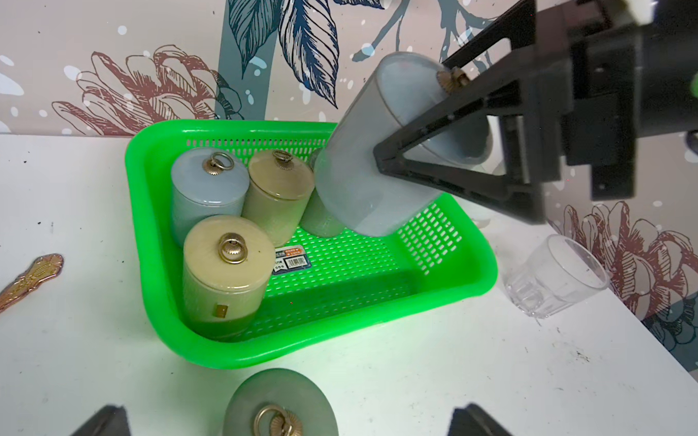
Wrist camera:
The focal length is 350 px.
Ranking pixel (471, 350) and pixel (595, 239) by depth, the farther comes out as pixel (595, 239).
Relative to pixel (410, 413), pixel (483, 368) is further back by 7.8cm.
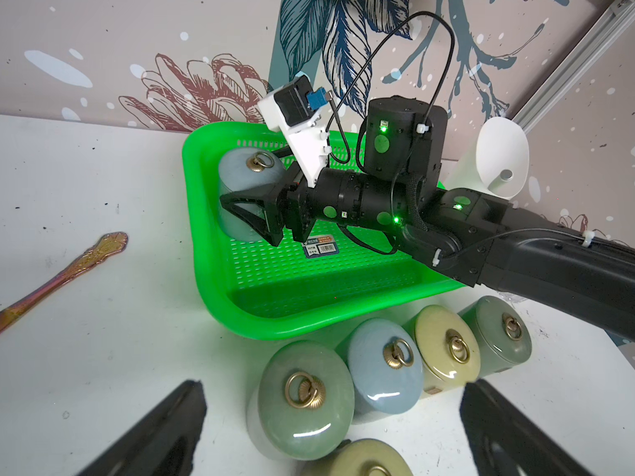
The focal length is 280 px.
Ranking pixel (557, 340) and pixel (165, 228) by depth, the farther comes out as pixel (557, 340).
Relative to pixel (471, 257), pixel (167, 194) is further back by 16.6cm.
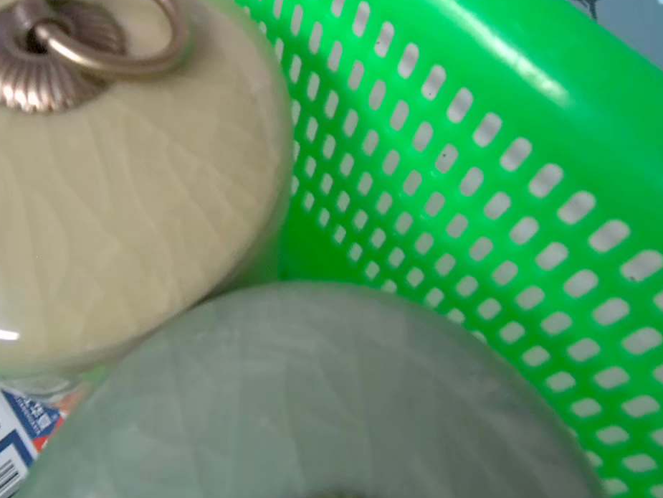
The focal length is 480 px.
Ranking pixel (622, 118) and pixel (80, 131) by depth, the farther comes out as pixel (622, 118).
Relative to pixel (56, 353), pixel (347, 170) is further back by 7.0cm.
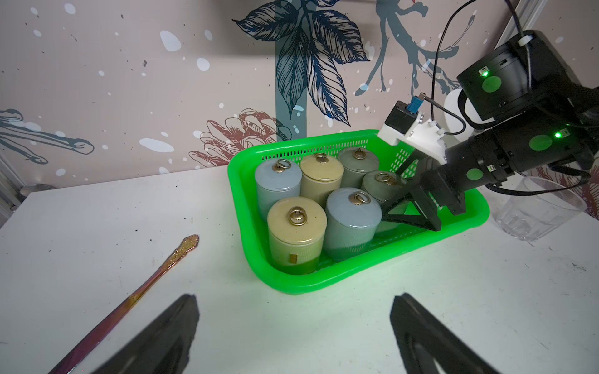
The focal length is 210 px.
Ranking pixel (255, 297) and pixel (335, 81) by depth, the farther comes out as pixel (335, 81).
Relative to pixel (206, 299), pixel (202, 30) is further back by 11.0cm.
